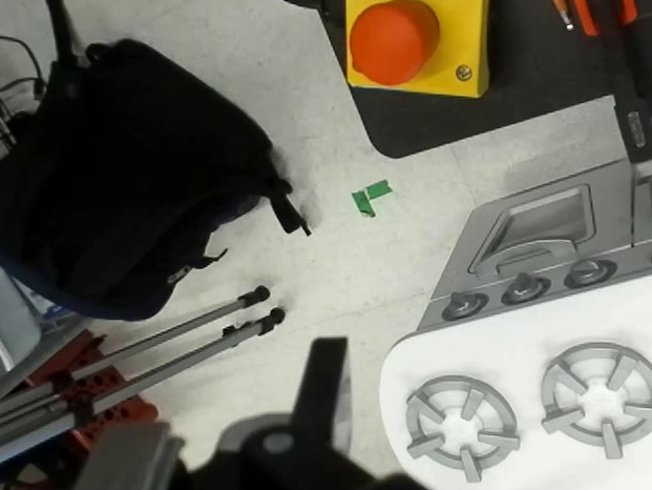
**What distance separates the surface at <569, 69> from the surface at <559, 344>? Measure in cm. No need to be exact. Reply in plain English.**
The distance of the surface at <569, 69> from the surface at <559, 344> is about 45 cm.

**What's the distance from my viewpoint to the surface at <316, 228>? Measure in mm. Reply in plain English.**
Seen from the camera, the surface at <316, 228> lies at a depth of 1441 mm.

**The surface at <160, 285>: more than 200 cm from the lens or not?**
no

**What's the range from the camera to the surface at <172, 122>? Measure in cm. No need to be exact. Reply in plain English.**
Seen from the camera, the surface at <172, 122> lies at a depth of 134 cm.

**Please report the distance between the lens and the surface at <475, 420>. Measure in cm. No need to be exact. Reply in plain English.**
In camera coordinates, the surface at <475, 420> has a depth of 89 cm.

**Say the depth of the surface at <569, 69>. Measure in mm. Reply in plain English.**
From where the picture was taken, the surface at <569, 69> is about 437 mm away.

